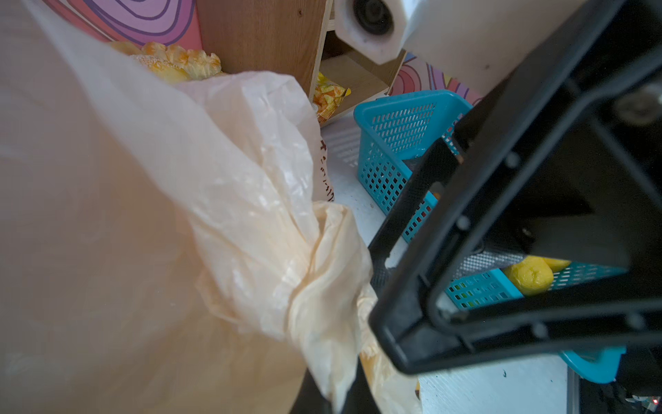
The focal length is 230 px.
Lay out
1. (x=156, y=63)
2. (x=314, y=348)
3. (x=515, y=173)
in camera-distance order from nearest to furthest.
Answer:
(x=515, y=173) → (x=314, y=348) → (x=156, y=63)

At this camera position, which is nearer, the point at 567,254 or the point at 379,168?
the point at 567,254

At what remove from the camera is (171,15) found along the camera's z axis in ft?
1.243

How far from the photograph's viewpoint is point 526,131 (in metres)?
0.048

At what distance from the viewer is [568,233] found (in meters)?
0.082

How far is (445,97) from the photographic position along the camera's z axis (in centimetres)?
42.2

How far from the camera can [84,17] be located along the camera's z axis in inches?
12.28

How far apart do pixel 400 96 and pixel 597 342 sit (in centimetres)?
36.8

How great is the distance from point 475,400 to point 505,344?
0.939 feet

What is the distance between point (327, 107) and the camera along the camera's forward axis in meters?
0.417

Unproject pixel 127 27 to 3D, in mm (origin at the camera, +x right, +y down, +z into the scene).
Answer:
(-311, -249, 348)

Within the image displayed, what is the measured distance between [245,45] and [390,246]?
39.6 cm

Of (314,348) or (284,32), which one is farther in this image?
(284,32)

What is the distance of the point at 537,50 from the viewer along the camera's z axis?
54mm

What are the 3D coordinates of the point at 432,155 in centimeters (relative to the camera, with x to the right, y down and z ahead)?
(4.8, -2.2, 11.2)

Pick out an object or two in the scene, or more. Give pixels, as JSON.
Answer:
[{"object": "twist", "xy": [304, 273]}]

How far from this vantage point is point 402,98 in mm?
361
